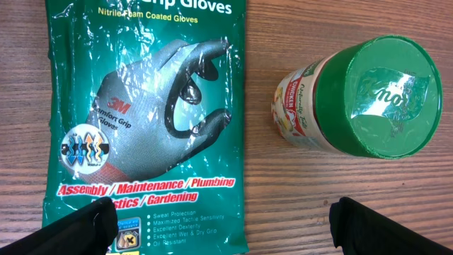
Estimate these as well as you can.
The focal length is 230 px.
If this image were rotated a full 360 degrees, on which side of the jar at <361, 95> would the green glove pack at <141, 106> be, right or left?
left
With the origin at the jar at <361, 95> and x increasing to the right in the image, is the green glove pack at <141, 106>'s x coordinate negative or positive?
negative
